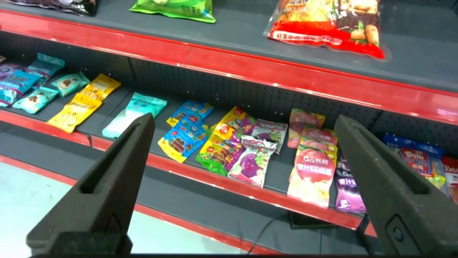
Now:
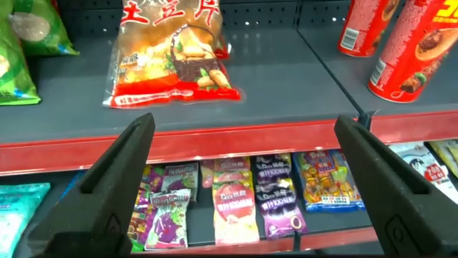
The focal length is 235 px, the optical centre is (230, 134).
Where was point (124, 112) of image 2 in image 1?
[278, 44]
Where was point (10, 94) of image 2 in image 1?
[200, 11]
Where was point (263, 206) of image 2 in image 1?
[340, 180]
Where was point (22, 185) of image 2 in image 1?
[148, 97]
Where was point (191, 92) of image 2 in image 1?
[339, 42]
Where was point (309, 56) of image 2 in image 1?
out of view
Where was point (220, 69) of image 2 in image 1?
[376, 26]
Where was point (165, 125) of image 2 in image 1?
[314, 61]
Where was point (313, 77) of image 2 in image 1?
out of view
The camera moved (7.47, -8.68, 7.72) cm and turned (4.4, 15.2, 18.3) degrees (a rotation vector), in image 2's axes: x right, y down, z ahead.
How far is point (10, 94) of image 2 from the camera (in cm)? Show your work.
In image 1: (200, 11)
Lens distortion: small
With the camera's turn undone = (200, 11) rotated by (-4.4, -15.2, -18.3) degrees = (98, 49)
Parallax in x = 98 - 10 = 88 px
Pixels from centre = 98 - 230 = -132 px
Depth = (focal length * move right - pixels from centre * move ahead) / parallax = (235 * 7.47 - (-132) * 7.72) / 88 = (1755.45 - (-1019.04)) / 88 = 2774.49 / 88 = 31.5 cm
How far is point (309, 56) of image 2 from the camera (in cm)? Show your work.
In image 1: out of view, so can't triangulate
Depth by eye ≈ 41.9 cm
